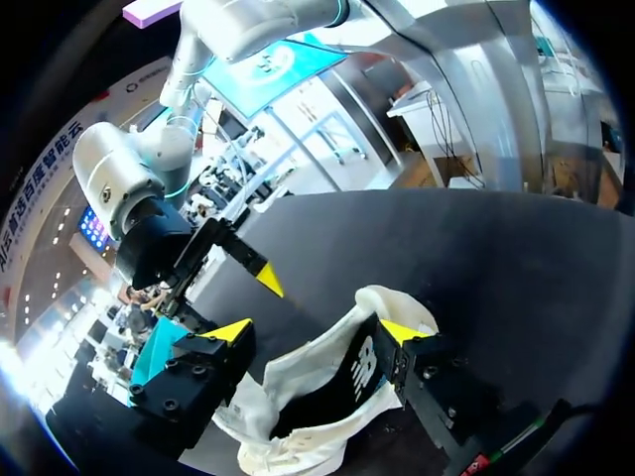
Determine whether the spot at pixel (298, 160) or the spot at pixel (378, 181) is closer to the camera.
(a) the spot at pixel (298, 160) (b) the spot at pixel (378, 181)
(b)
So how far away from us is the spot at pixel (341, 125) in this picture?
(a) 1.11 m (b) 2.37 m (c) 1.62 m
(b)
Estimate the depth separation of the spot at pixel (340, 173) relative to the spot at pixel (394, 238).
(a) 1.67 m (b) 1.15 m (c) 2.42 m
(c)
